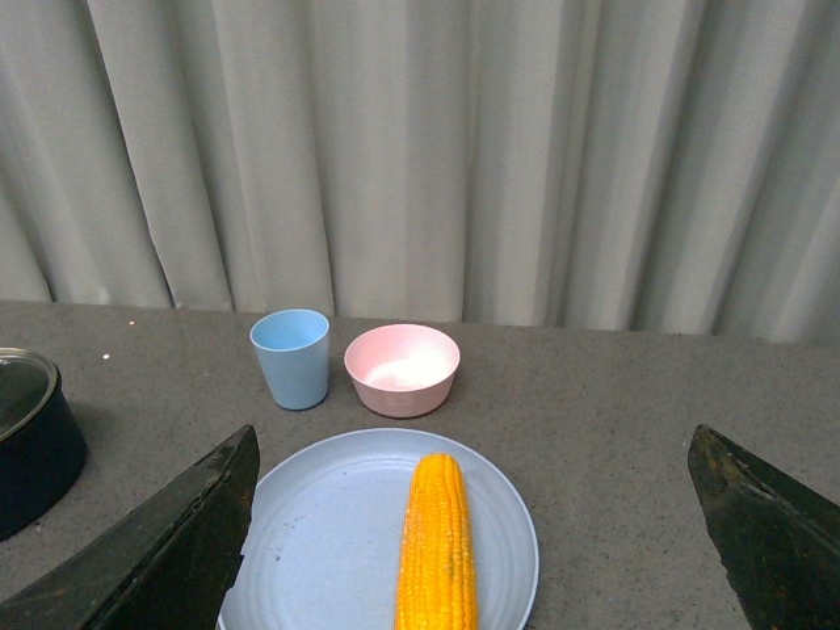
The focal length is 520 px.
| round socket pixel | Not in view |
| corn position in the image | (437, 550) |
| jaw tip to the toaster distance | Not found |
